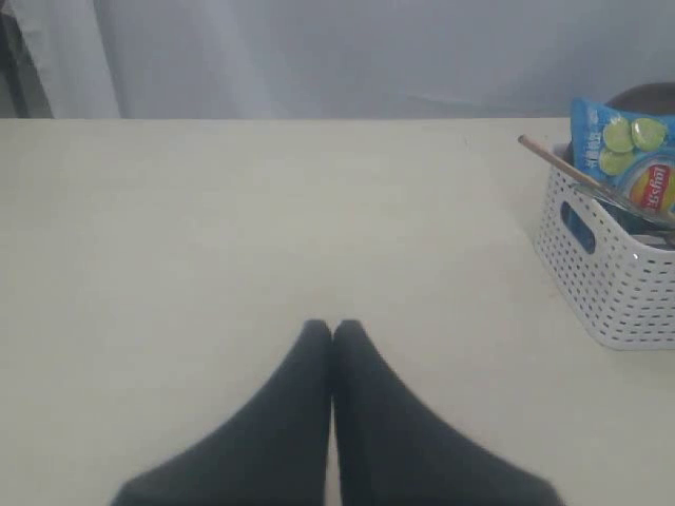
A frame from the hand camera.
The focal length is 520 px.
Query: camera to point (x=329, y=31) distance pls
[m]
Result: 0.728 m.
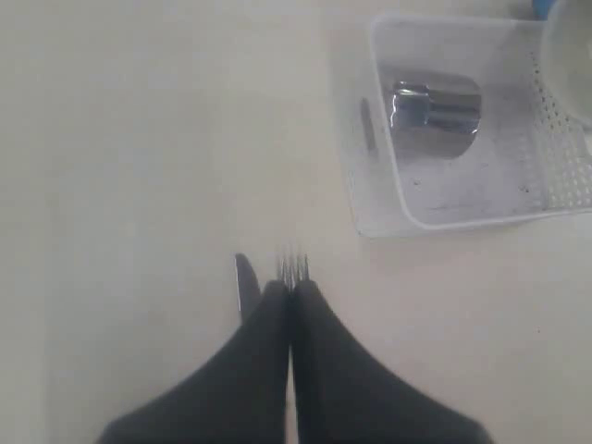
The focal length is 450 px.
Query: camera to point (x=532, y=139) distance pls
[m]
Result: 0.447 m.
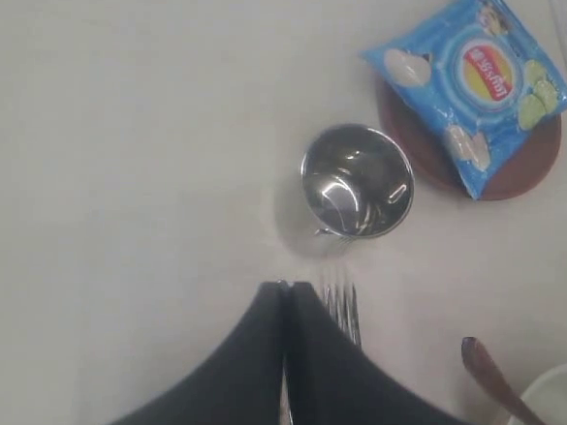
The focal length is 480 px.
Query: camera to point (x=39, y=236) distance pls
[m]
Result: 0.302 m.
